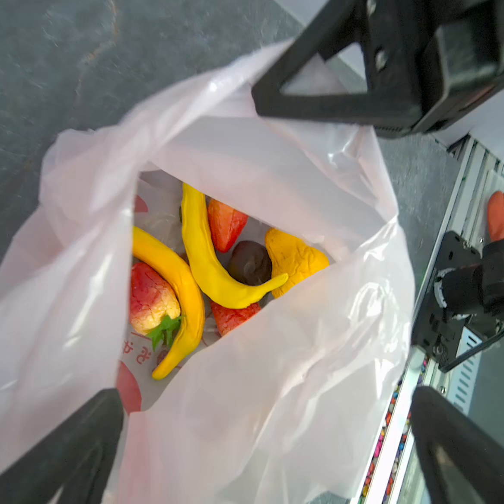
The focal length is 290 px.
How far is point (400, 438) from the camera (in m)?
0.37
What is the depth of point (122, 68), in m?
0.39
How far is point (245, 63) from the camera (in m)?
0.14
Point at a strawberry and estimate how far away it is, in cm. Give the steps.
Position in the image: (228, 221)
Opposite edges: (208, 220), (238, 236)
Size in pixels = sqrt((238 - 208)^2 + (236 - 220)^2) = 34 px
Physical size: about 4.0 cm
Depth = focal length * physical size / size in pixels = 290 * 4.0 / 34 = 34.1 cm
